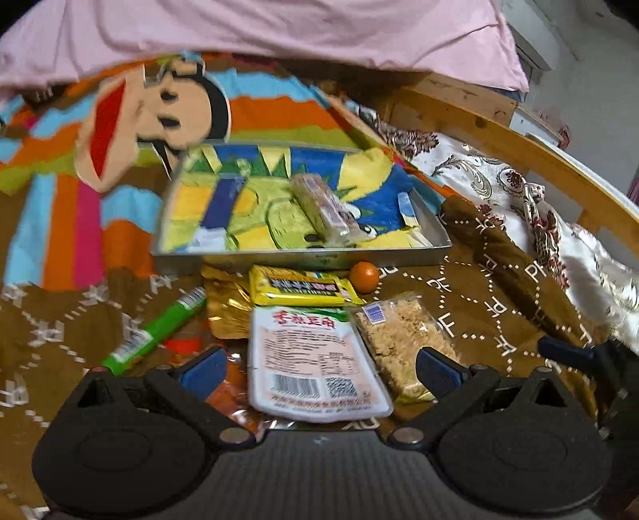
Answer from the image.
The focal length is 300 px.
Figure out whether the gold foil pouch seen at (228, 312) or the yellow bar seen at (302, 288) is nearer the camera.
the gold foil pouch
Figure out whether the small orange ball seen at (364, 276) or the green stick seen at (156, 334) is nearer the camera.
the green stick
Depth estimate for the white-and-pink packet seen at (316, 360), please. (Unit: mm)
~226 mm
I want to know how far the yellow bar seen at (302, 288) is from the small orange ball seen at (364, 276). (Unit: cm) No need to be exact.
~7 cm
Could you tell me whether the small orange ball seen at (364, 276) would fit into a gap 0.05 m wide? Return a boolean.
true
